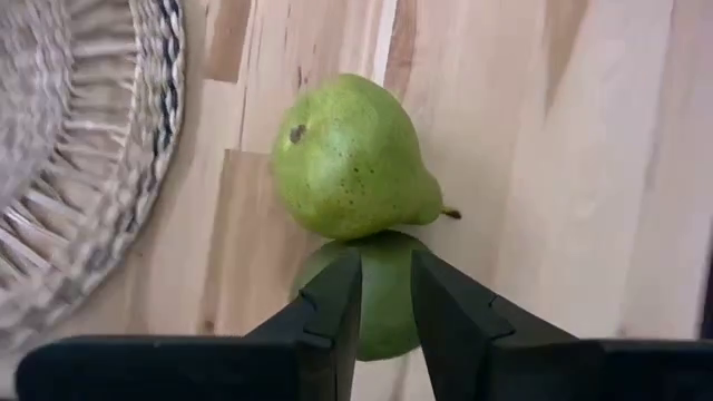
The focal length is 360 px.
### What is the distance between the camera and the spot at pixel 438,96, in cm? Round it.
24 centimetres

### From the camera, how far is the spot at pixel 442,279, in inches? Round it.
3 inches

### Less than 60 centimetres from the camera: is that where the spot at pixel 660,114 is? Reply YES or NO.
YES

